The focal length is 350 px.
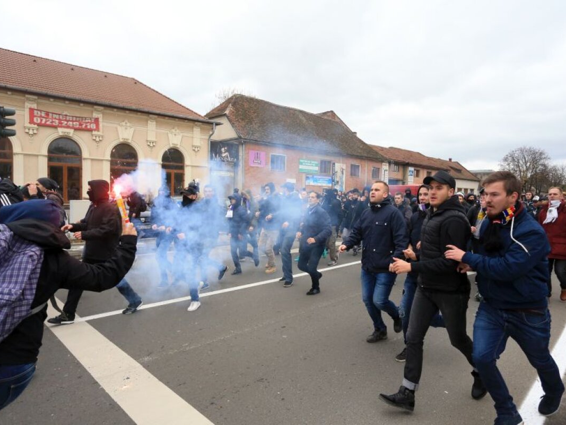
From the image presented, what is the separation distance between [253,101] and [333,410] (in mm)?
25784

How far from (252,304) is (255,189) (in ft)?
57.4

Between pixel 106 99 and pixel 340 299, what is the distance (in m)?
15.3

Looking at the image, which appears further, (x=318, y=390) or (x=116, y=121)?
(x=116, y=121)

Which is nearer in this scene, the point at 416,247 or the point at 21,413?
the point at 21,413

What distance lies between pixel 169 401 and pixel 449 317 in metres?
2.35

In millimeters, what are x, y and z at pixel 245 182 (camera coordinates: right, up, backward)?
(-2349, 1904, -22278)

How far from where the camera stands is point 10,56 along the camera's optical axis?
15.7 metres

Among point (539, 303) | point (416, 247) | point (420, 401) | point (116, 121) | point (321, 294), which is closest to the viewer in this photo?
point (539, 303)

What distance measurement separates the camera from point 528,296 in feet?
7.57

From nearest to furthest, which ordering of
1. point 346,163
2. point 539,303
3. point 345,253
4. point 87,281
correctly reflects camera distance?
1. point 87,281
2. point 539,303
3. point 345,253
4. point 346,163

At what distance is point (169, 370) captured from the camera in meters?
3.35

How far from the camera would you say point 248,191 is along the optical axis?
9746mm

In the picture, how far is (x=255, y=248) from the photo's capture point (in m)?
8.17

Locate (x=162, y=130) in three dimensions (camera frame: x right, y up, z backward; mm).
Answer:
(-5977, 4056, -17429)

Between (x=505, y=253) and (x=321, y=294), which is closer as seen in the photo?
(x=505, y=253)

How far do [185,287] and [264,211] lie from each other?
2929 millimetres

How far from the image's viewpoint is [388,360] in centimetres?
363

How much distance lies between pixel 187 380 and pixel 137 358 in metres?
0.73

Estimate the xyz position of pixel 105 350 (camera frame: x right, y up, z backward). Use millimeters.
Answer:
(-1883, -1463, -3755)

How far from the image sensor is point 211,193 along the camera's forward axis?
240 inches

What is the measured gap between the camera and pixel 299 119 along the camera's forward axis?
28.7m

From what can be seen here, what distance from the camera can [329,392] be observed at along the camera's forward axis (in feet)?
9.84
